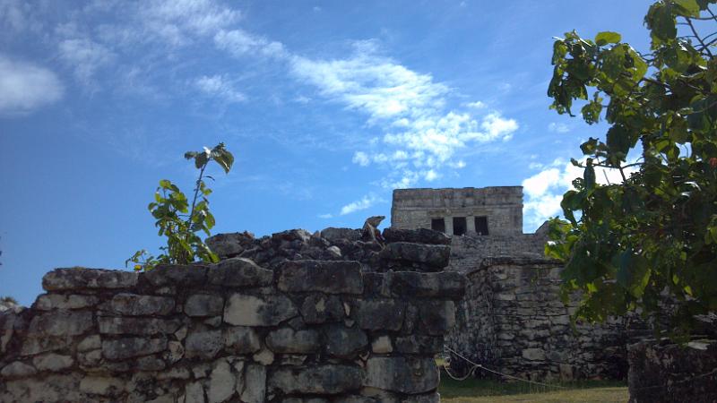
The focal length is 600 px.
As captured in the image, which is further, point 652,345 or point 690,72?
point 652,345

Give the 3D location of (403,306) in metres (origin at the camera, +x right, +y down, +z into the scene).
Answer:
(0.31, 0.71, 4.07)

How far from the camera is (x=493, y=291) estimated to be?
37.3ft

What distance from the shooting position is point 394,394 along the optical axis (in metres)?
3.95

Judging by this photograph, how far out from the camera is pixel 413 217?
33.2 meters

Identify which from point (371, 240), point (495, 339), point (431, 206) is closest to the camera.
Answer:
point (371, 240)

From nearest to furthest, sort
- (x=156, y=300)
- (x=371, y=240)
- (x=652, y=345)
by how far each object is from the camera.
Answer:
(x=156, y=300)
(x=371, y=240)
(x=652, y=345)

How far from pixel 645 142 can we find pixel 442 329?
8.72ft

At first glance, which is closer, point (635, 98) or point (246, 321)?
point (246, 321)

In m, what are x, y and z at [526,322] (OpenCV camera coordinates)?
(3.11, 2.25, 11.17)

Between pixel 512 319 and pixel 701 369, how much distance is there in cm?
590

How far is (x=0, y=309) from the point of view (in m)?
3.92

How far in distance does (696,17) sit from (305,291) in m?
3.34

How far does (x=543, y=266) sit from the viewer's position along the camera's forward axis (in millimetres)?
11383

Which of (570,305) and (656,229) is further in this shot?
(570,305)

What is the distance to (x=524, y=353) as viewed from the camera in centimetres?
1097

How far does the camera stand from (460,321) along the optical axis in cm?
1379

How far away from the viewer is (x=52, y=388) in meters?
3.82

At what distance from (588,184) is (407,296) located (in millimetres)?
1399

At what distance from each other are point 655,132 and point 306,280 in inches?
124

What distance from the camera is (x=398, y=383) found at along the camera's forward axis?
3.96 metres

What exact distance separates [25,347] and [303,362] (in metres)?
1.75

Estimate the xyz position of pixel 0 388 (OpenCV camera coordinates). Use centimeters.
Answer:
(-225, 118, 380)
